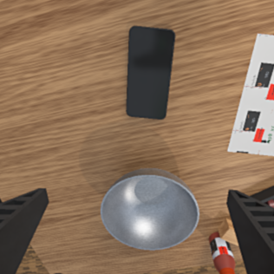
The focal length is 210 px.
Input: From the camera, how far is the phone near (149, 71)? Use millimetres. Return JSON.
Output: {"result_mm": 344}
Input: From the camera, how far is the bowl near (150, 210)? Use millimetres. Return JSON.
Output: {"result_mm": 476}
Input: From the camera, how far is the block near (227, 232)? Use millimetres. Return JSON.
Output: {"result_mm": 453}
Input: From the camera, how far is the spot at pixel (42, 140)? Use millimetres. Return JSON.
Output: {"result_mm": 436}
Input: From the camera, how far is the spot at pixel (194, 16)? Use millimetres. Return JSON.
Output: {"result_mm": 306}
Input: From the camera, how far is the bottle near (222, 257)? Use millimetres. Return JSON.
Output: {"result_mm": 439}
